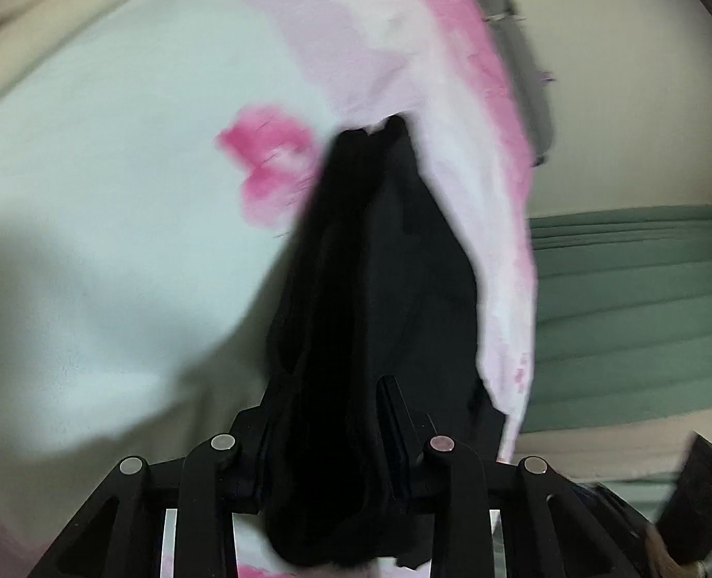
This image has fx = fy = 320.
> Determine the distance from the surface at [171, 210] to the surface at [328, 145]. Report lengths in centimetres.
9.8
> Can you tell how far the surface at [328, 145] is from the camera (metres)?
0.160
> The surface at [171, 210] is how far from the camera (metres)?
0.091
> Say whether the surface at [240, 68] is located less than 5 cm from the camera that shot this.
Nope.
